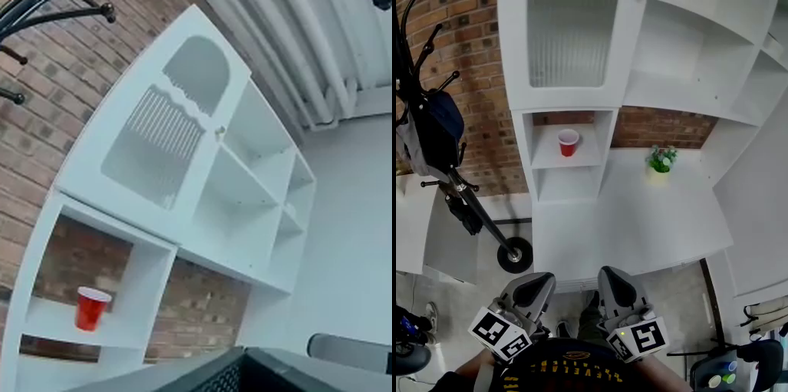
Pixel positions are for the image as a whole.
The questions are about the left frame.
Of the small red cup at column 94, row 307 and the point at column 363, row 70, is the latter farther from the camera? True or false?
true

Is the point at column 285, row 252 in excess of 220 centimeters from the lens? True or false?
false

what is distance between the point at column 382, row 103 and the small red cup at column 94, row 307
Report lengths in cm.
My estimate is 201.8 centimeters.

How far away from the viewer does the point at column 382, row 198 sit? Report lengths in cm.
About 105.2 centimeters.

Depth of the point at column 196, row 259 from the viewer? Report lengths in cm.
Approximately 69.7 centimeters.

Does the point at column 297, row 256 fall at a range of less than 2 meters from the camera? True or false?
true

